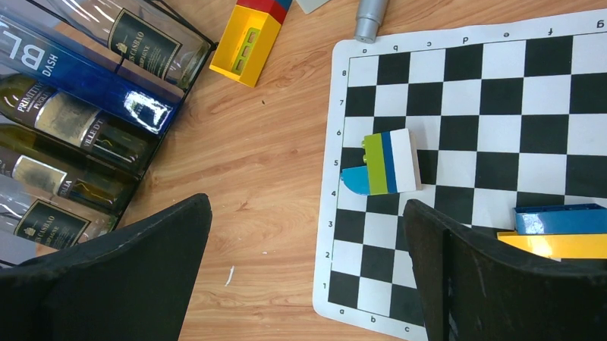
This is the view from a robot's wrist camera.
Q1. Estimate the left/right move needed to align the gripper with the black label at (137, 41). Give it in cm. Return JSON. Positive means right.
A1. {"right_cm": -23}

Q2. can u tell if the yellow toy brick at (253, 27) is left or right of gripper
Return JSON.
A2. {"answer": "left"}

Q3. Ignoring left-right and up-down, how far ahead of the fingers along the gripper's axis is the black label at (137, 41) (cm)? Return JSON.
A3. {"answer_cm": 31}

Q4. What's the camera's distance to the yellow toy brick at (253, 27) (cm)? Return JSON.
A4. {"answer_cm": 47}

